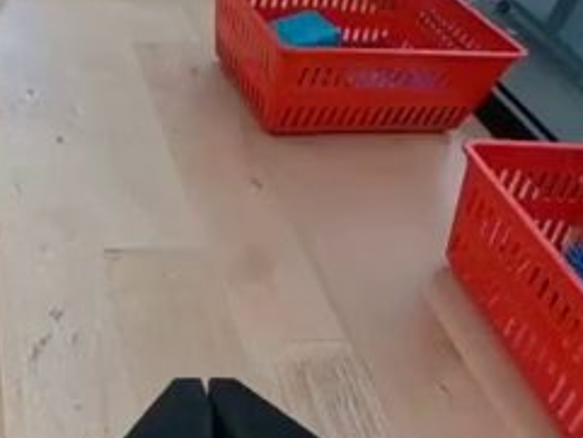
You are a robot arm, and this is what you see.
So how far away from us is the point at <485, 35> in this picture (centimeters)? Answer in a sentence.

The range from the camera to the point at <485, 35> is 48.7 centimeters.

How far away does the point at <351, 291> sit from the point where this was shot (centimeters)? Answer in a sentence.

The range from the camera to the point at <351, 291> is 35.2 centimeters.

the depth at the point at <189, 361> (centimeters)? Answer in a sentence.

In this image, the depth of the point at <189, 361> is roughly 29.1 centimeters.

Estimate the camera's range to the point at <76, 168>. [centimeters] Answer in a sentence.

In camera coordinates, the point at <76, 168> has a depth of 36.7 centimeters.

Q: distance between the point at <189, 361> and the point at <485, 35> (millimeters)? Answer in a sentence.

In the real scene, the point at <189, 361> and the point at <485, 35> are separated by 290 millimeters, point to point.

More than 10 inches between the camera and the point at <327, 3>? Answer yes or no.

yes

